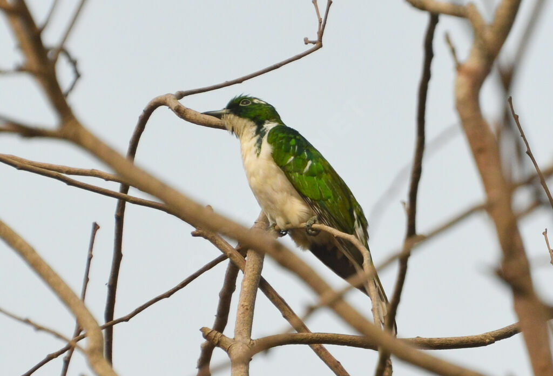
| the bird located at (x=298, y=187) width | 4.8 cm |
